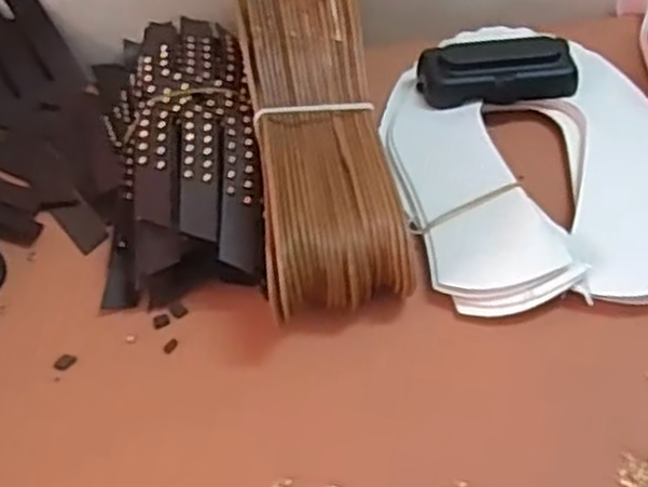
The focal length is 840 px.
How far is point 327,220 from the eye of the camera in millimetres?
451

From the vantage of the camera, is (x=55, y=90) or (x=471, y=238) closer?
(x=471, y=238)

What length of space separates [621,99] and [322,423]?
305 millimetres

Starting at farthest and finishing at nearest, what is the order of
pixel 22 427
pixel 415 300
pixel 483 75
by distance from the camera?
pixel 483 75 > pixel 415 300 > pixel 22 427

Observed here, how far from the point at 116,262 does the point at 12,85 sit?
0.178 metres

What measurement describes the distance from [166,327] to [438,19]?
33.0cm

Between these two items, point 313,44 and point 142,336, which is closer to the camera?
point 142,336

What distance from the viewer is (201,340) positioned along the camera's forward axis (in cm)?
46.9

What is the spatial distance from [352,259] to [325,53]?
147 millimetres

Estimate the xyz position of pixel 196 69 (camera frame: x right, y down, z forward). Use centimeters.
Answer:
(-7.9, -10.8, 52.7)

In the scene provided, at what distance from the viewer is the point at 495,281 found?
468 millimetres

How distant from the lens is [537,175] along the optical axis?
53.8 cm

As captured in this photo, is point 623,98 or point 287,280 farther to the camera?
point 623,98

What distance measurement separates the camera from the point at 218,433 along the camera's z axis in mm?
432

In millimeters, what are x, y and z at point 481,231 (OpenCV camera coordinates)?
(93, -7, 493)

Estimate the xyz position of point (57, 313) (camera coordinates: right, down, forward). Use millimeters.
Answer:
(-150, 39, 479)

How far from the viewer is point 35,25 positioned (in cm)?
57.7

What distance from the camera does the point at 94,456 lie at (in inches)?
16.73

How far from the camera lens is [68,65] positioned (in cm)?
59.0

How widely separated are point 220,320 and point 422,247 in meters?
0.126

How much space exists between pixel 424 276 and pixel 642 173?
0.155 metres

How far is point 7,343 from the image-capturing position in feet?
1.528

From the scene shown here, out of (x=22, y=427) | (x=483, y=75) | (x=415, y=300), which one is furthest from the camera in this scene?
(x=483, y=75)
